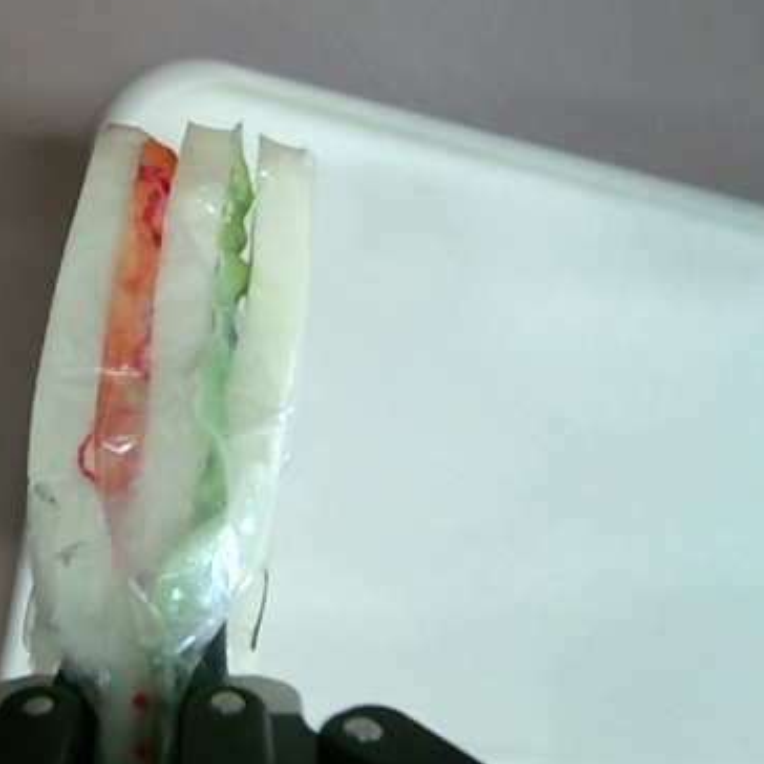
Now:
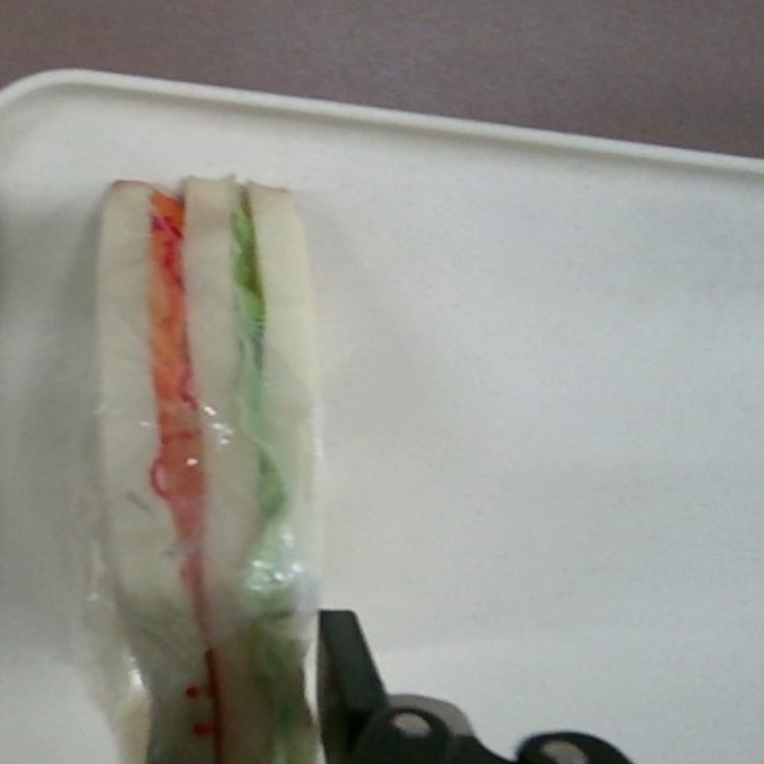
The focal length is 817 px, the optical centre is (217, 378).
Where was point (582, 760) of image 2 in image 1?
on the gripper
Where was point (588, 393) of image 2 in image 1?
[571, 364]
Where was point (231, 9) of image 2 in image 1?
[345, 28]
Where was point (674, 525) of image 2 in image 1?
[618, 472]
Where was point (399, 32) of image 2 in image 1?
[473, 63]
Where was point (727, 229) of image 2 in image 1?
[693, 247]
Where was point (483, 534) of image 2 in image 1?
[475, 466]
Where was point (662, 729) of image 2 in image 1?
[584, 628]
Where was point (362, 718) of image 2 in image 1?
on the gripper
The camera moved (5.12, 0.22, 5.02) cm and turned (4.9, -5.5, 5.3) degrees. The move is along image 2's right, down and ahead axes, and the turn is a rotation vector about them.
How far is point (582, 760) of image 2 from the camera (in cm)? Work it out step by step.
In image 1: it moves with the camera, so can't triangulate
Depth ≈ 10.1 cm
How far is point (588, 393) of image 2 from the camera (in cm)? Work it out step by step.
In image 1: (571, 364)
Lens distortion: small
With the camera's turn undone = (571, 364) rotated by (-4.9, 5.5, -5.3) degrees = (669, 397)
Disparity in x = 669 − 588 = 81 px
Pixels from centre = 669 − 217 = 452 px
Depth = (focal length × move right − pixels from centre × move ahead) ÷ disparity = (817 × 5.12 − 452 × 5.02) ÷ 81 = (4183.04 − 2269.04) ÷ 81 = 1914 ÷ 81 = 23.6 cm
